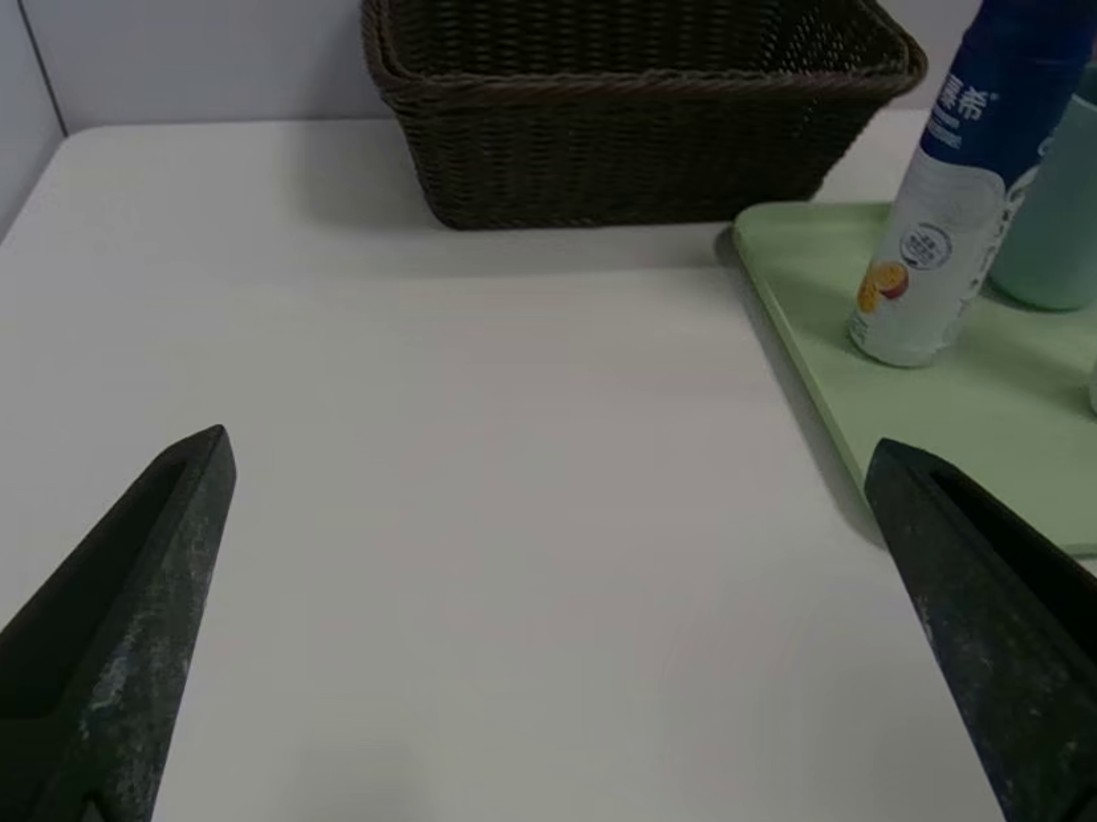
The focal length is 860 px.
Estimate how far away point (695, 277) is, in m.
0.477
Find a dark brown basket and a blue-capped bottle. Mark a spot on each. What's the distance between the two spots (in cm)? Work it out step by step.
Dark brown basket: at (593, 110), depth: about 43.7 cm
Blue-capped bottle: at (1030, 41), depth: about 31.3 cm
Difference in the image plane: about 14.8 cm
Depth difference = 43.7 - 31.3 = 12.4 cm
Distance = sqrt(difference in the image plane^2 + depth difference^2) = sqrt(14.8^2 + 12.4^2) = 19.3 cm
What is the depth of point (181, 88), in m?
0.598
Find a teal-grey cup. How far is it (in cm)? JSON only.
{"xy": [1088, 223], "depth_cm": 41.5}
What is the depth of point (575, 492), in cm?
36.3
